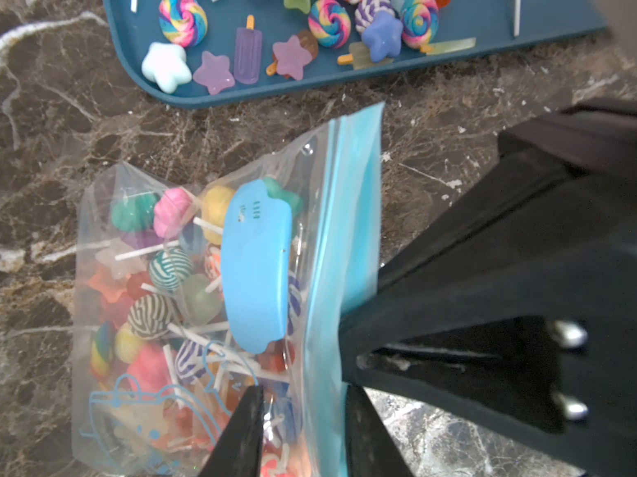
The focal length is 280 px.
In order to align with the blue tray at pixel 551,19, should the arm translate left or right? right
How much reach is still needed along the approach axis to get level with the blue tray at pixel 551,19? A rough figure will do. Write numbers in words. seven inches
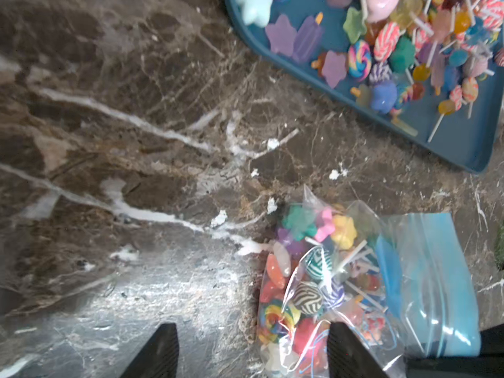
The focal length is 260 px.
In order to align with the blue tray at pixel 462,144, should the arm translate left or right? right
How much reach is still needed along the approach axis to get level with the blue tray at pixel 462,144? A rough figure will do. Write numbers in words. nine inches
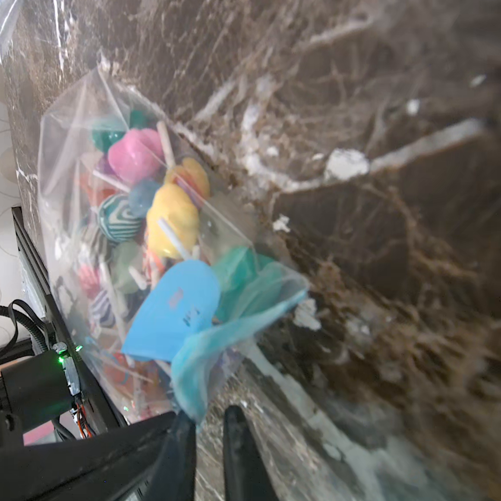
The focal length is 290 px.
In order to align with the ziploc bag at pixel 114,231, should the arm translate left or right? left
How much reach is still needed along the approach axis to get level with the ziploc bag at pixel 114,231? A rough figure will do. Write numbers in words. two inches
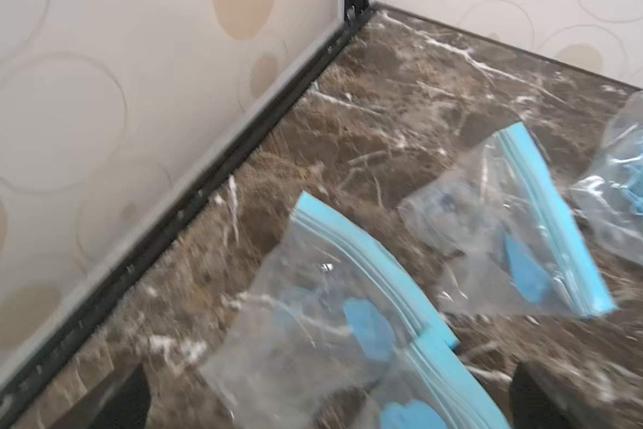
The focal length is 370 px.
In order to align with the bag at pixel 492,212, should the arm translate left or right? right
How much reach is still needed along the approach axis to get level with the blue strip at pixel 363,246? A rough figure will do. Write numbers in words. six inches
